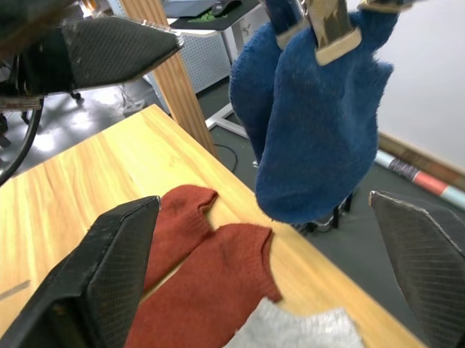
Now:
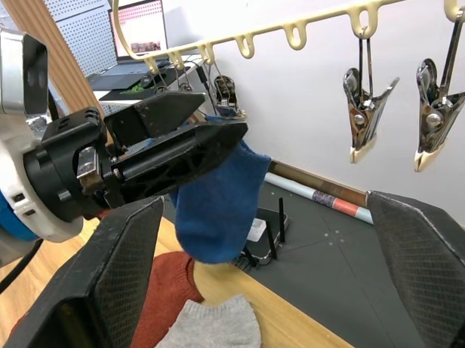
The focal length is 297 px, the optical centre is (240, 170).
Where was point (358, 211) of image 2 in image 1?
[446, 190]
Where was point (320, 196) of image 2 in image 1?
[399, 166]
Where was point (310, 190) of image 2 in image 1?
[388, 158]
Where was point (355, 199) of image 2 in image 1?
[445, 176]
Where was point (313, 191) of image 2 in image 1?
[392, 159]
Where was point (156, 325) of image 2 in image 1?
[219, 321]
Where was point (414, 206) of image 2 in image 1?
on the gripper
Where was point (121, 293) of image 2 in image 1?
on the gripper
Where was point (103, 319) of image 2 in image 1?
on the gripper
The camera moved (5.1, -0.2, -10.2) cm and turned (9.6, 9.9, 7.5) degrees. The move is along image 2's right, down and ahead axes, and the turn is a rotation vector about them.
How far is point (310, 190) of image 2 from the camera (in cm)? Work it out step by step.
Same point in image 1: (388, 158)
Lens distortion: small
Corrected for the turn = (388, 158) rotated by (-9.6, -9.9, -7.5) degrees = (329, 192)
Shift in x = 329 - 310 = 19 px
Pixels from centre = 329 - 240 = 89 px
Depth = (focal length * move right - pixels from centre * move ahead) / shift = (297 * 5.1 - 89 * (-10.2)) / 19 = (1514.7 - (-907.8)) / 19 = 2422.5 / 19 = 127.5 cm
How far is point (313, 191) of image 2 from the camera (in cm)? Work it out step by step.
Same point in image 1: (392, 159)
Lens distortion: small
Corrected for the turn = (392, 159) rotated by (-9.6, -9.9, -7.5) degrees = (333, 193)
Shift in x = 333 - 313 = 20 px
Pixels from centre = 333 - 240 = 93 px
Depth = (focal length * move right - pixels from centre * move ahead) / shift = (297 * 5.1 - 93 * (-10.2)) / 20 = (1514.7 - (-948.6)) / 20 = 2463.3 / 20 = 123.2 cm
